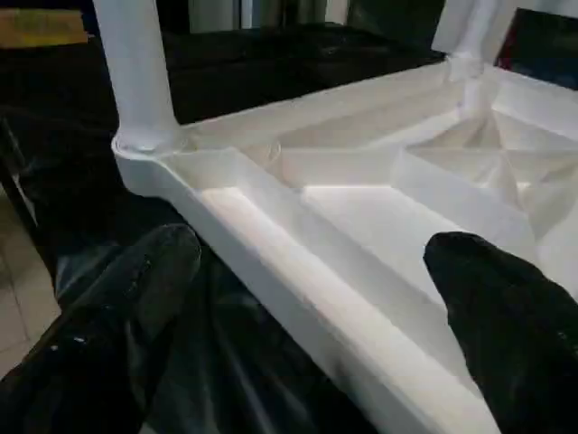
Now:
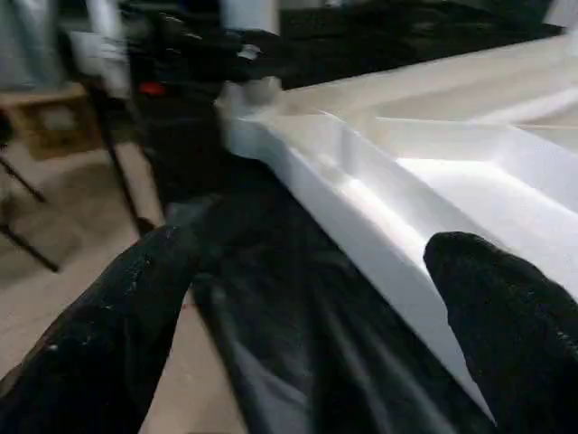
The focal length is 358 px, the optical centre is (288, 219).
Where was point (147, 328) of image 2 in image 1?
on the gripper
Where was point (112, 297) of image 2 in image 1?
on the gripper
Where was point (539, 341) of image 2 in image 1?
on the gripper
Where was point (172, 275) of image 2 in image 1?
on the gripper
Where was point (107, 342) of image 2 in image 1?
on the gripper
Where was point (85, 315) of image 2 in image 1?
on the gripper
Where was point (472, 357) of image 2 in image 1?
on the gripper
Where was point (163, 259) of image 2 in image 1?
on the gripper
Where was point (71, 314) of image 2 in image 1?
on the gripper
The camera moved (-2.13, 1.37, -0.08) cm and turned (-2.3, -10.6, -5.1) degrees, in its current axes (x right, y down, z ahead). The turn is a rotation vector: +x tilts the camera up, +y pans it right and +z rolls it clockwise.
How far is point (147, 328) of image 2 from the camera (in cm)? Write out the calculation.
Same point in image 1: it moves with the camera, so can't triangulate
Estimated depth ≈ 7.3 cm
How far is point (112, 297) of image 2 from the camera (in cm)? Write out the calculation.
Same point in image 1: it moves with the camera, so can't triangulate
Estimated depth ≈ 6.9 cm
